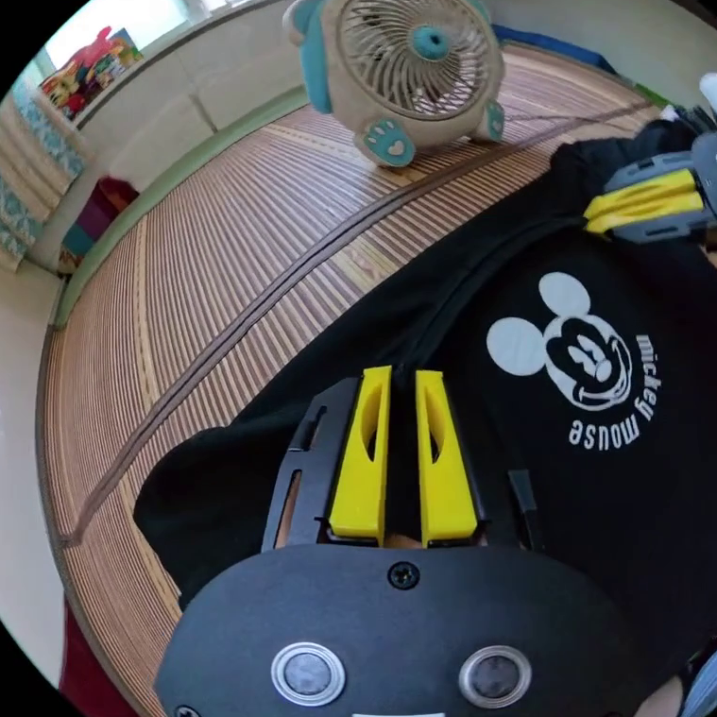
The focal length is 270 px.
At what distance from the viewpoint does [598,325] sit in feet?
0.50

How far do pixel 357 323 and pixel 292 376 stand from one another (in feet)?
0.23

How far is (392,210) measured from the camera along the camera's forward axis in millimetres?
257

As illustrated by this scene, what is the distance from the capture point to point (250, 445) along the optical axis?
0.674ft

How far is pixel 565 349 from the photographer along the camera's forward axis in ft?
0.51

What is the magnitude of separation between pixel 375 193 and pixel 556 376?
0.27 meters

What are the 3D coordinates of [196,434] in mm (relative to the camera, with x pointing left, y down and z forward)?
(163, 71, 232)

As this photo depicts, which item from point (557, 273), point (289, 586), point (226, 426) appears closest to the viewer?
point (289, 586)

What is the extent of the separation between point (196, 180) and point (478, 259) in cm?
68.5

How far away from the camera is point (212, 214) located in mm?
388

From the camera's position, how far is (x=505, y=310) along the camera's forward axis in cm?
18.5

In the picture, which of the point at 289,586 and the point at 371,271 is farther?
the point at 371,271

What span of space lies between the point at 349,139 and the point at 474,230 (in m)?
0.31

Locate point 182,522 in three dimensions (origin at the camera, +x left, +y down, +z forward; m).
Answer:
(0.180, 0.156, 0.202)

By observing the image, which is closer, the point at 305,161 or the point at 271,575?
the point at 271,575

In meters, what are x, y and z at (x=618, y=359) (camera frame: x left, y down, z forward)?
(-0.195, -0.002, 0.139)

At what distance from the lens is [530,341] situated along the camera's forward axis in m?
0.17

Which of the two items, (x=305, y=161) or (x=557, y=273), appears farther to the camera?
(x=305, y=161)

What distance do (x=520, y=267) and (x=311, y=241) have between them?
213 mm

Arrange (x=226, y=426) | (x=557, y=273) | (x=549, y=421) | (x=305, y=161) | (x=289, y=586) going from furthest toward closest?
(x=305, y=161), (x=226, y=426), (x=557, y=273), (x=549, y=421), (x=289, y=586)

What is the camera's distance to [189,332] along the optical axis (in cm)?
28.9

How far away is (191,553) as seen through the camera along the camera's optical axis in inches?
7.36

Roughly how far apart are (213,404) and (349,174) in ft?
1.05
